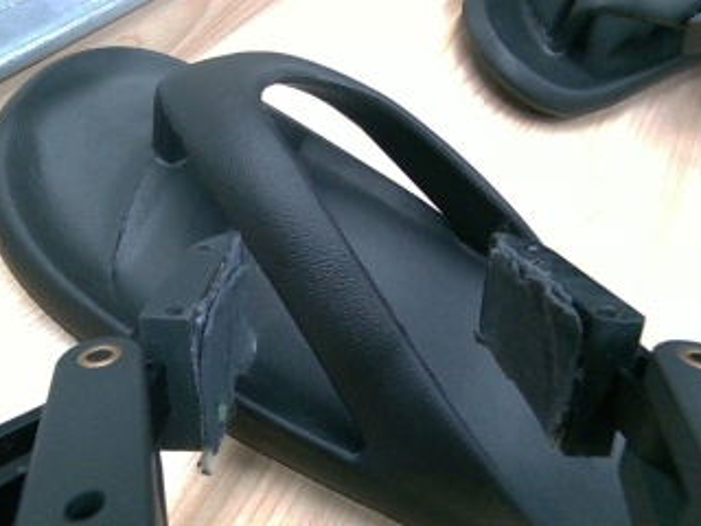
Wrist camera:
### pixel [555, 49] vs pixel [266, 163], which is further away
pixel [555, 49]

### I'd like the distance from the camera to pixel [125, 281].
around 14.4cm

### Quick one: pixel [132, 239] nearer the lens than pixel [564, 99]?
yes

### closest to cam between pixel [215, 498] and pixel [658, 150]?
pixel [215, 498]

